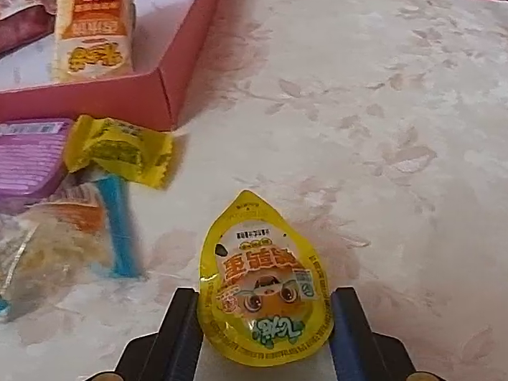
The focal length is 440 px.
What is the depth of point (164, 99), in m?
0.180
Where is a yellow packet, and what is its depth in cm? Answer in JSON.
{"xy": [265, 299], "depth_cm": 10.5}
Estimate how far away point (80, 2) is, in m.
0.194
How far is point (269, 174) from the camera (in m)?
0.172
